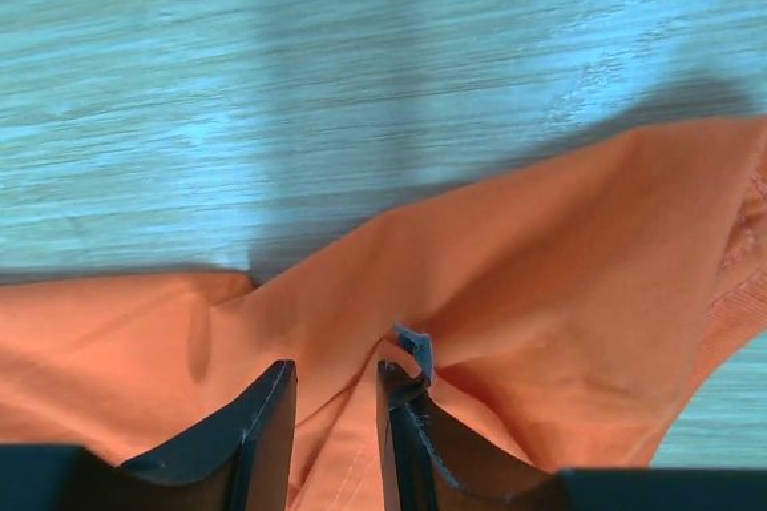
required lateral move for the orange cloth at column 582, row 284: right
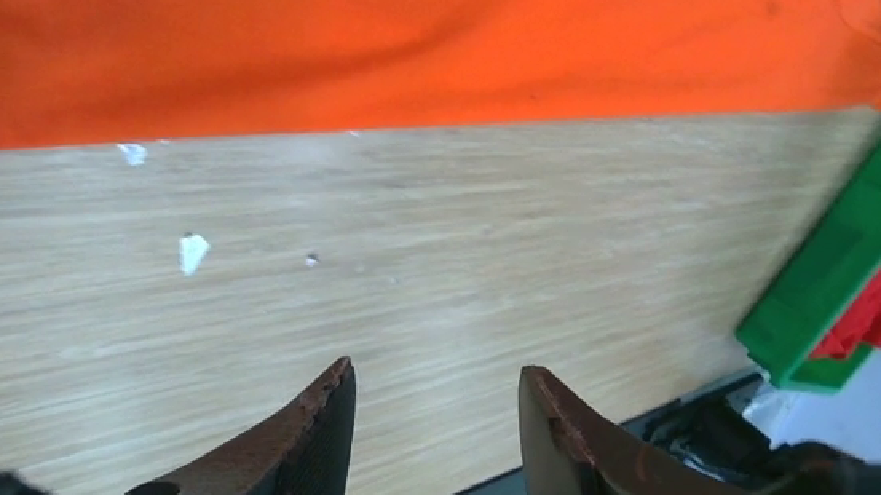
required lateral move for the orange cloth at column 128, row 23: left
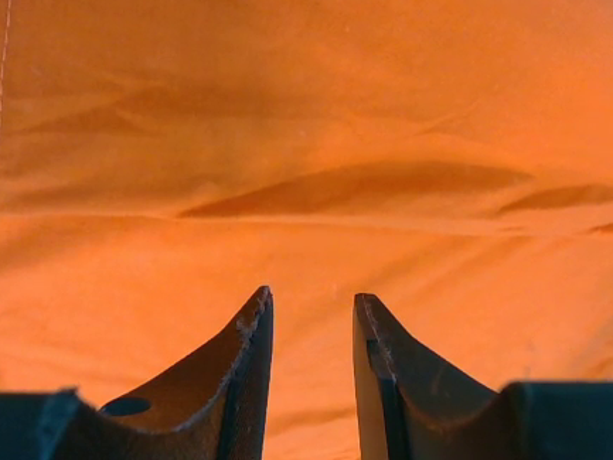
required lateral move for the fabric at column 162, row 101: left
